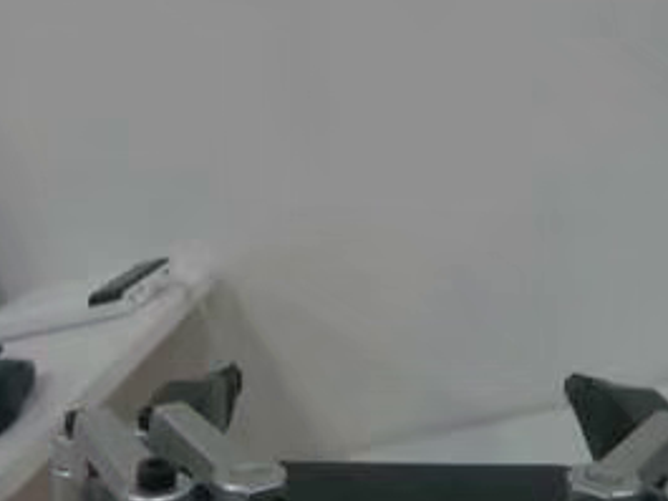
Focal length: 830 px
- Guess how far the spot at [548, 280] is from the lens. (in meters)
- About 0.710 meters from the camera.
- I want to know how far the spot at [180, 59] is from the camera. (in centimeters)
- I'd say 72.8 centimeters.
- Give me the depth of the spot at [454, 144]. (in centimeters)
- The camera is 69.5 centimeters from the spot at [454, 144].
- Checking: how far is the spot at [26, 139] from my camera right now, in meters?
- Its depth is about 0.784 meters.
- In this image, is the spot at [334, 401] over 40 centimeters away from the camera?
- Yes.
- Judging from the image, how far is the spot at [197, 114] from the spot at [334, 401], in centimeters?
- Looks like 29.3 centimeters.
